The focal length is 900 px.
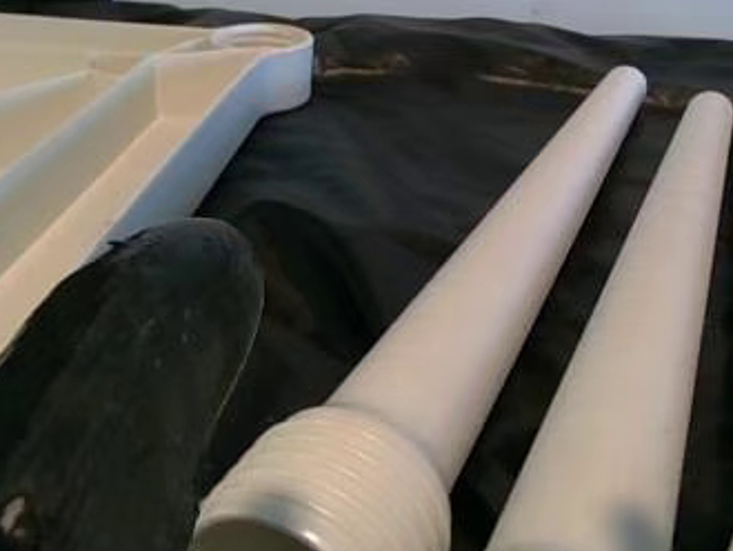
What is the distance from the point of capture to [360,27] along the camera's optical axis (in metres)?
0.56

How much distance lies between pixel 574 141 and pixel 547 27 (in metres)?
0.23

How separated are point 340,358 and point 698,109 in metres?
0.27

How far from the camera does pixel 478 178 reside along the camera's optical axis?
0.39 metres

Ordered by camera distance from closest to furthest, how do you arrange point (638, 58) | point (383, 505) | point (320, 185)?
point (383, 505) < point (320, 185) < point (638, 58)

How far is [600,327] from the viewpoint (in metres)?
0.25

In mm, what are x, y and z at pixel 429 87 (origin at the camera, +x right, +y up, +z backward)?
(37, 107, -500)

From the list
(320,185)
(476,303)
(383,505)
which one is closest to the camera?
(383,505)

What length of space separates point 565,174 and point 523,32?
0.26m

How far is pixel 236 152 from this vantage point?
408 millimetres

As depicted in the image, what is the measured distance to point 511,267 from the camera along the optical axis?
273mm

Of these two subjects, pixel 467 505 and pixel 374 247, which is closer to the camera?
pixel 467 505

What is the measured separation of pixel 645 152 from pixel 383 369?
0.25 meters

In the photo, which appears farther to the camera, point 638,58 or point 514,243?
point 638,58

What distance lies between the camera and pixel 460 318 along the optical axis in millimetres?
243

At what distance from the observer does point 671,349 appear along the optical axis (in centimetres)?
23.8

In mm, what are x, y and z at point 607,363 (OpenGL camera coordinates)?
(63, -23, -230)

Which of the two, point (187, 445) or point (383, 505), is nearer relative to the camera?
point (187, 445)

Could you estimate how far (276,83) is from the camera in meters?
0.45

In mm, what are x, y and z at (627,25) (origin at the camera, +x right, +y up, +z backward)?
(193, 184, -629)

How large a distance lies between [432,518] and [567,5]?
52.6cm

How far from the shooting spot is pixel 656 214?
32.1cm

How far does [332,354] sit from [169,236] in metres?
0.18
